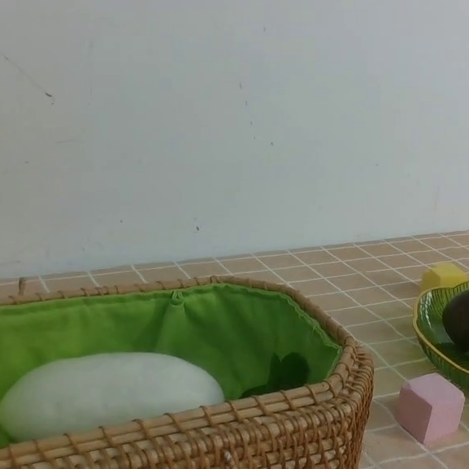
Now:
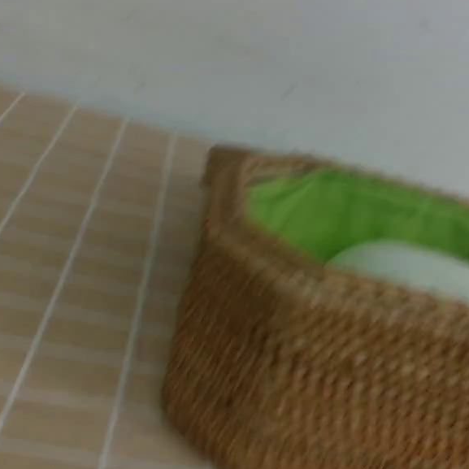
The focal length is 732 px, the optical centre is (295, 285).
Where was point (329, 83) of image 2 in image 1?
out of view
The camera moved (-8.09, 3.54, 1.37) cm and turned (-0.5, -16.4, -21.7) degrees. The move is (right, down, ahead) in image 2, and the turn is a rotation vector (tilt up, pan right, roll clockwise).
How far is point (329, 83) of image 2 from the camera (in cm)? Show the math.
In image 1: out of view, so can't triangulate
Depth by eye ≈ 73.4 cm
